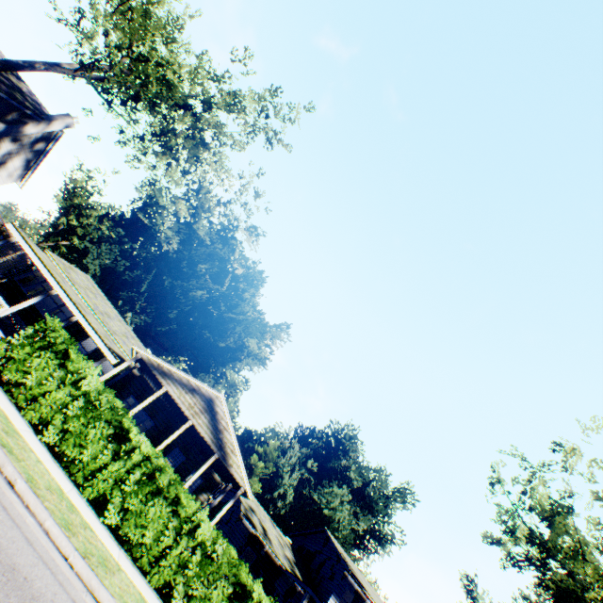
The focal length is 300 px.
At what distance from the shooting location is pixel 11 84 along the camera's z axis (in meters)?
23.9

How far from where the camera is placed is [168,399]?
19.6 metres

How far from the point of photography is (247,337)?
53.2 meters

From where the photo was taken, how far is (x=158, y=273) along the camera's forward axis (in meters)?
50.4

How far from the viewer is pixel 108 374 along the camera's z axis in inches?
668

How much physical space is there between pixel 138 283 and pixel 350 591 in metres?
45.0

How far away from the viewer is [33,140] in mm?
26016

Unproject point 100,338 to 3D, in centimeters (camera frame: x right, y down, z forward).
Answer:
(-1160, 215, 1739)

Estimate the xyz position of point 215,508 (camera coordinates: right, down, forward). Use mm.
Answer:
(-8105, 19442, 28344)

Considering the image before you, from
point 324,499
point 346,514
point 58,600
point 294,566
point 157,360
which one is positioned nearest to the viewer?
point 58,600

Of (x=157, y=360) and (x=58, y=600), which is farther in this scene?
(x=157, y=360)

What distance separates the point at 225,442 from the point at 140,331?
135ft

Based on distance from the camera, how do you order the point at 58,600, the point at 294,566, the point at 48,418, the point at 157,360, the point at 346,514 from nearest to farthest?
the point at 58,600
the point at 48,418
the point at 157,360
the point at 294,566
the point at 346,514

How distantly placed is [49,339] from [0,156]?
2849 centimetres

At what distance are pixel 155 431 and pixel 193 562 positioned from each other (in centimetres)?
1445

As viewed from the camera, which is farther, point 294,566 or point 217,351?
point 217,351

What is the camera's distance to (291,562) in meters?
24.7

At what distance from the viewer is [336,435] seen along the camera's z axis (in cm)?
5394

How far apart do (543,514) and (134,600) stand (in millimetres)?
25530

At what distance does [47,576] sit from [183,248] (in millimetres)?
51604

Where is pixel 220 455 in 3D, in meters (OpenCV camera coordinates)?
(-4.85, 9.16, 17.94)

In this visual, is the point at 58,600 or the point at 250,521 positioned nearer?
the point at 58,600

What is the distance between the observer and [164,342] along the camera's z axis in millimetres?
53375
